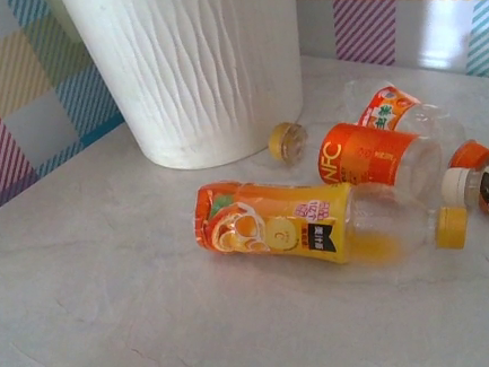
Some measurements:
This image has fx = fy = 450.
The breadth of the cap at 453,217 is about 18 millimetres.
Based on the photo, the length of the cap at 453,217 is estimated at 28 millimetres.
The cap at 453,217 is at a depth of 306 millimetres.
